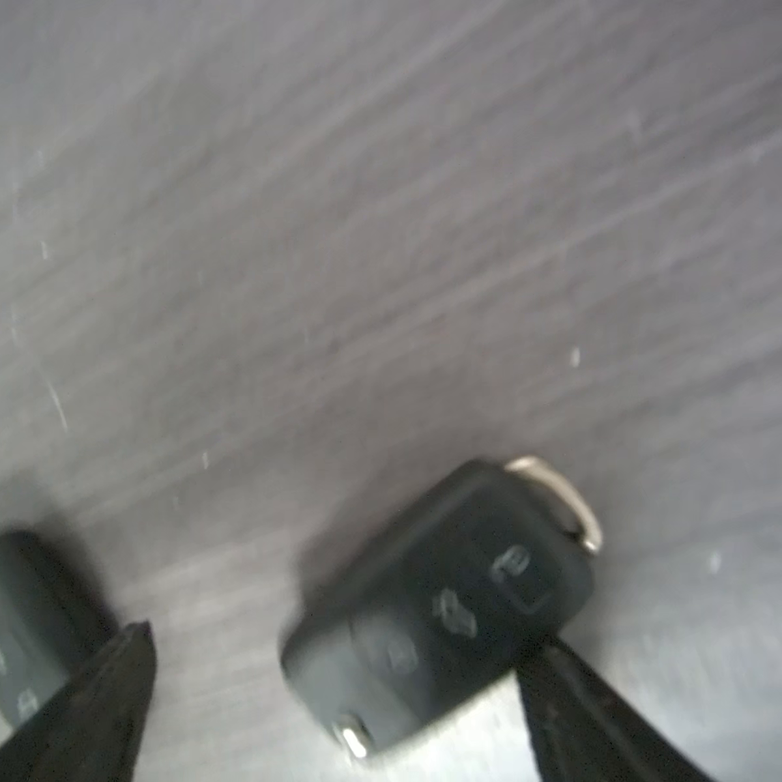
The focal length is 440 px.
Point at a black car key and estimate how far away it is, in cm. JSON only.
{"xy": [468, 582], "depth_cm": 8.6}
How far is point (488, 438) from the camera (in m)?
0.10
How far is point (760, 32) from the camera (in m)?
0.08
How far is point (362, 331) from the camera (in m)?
0.10
